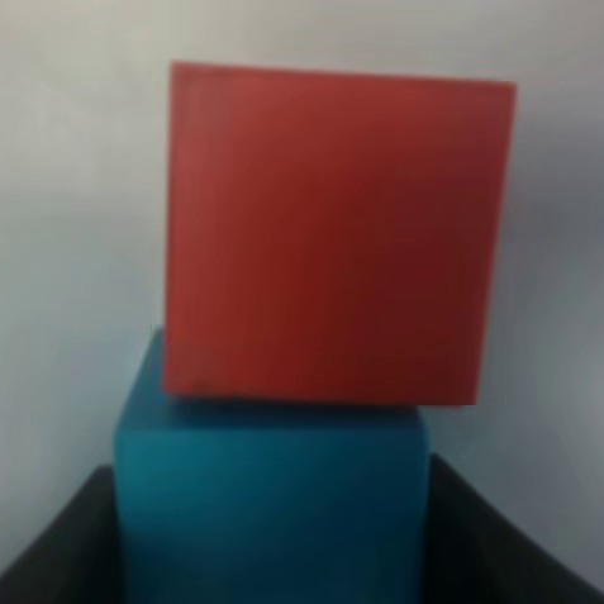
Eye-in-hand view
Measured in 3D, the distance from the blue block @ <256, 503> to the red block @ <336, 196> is 4.1cm.
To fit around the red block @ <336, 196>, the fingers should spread 3.9cm.
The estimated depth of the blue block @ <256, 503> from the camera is 10.0cm.
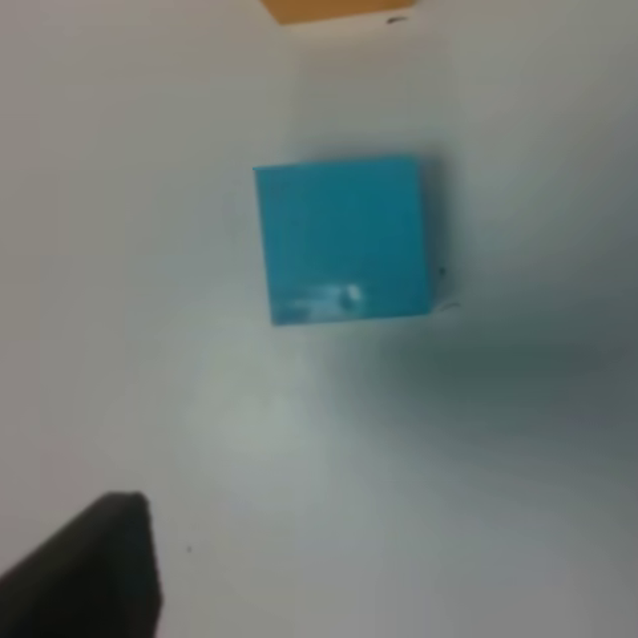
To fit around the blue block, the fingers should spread 3.8cm.
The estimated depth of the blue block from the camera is 19.1cm.
